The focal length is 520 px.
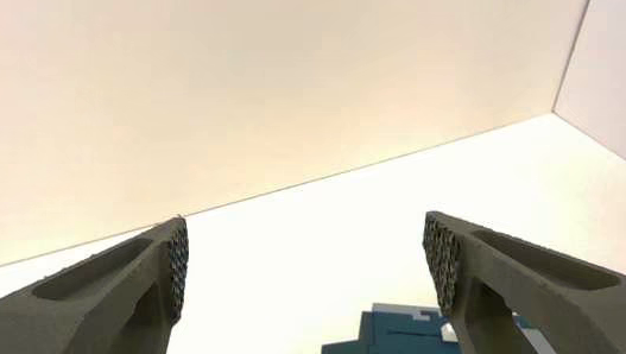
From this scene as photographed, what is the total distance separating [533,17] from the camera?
0.795 m

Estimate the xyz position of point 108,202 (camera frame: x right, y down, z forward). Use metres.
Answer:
(-0.263, 0.033, 0.646)

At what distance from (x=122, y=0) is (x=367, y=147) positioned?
0.425 metres

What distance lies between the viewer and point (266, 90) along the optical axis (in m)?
0.653

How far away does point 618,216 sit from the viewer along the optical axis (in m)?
0.756

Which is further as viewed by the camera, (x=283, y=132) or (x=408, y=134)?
(x=408, y=134)

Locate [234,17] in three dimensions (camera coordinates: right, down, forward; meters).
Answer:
(-0.090, -0.183, 0.575)

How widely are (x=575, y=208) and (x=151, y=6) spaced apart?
0.637 m

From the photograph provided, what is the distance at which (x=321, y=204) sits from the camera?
2.461 ft

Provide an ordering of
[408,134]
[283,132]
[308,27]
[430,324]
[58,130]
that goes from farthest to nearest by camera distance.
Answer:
1. [408,134]
2. [283,132]
3. [308,27]
4. [58,130]
5. [430,324]

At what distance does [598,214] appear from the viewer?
757mm

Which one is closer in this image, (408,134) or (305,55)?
(305,55)

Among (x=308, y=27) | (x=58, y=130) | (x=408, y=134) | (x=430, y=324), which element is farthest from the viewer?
(x=408, y=134)

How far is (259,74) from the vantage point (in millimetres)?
634

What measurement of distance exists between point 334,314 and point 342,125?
27.3 centimetres

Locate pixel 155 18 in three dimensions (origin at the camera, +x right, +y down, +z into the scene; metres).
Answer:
(-0.170, -0.171, 0.534)

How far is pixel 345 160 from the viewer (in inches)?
31.26

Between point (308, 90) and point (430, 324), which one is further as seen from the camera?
point (308, 90)

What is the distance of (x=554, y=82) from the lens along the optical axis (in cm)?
91.4

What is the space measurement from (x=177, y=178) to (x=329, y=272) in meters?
0.232

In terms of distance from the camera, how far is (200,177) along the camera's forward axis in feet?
2.255

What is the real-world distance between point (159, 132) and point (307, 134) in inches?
8.28

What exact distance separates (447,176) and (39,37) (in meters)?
0.592
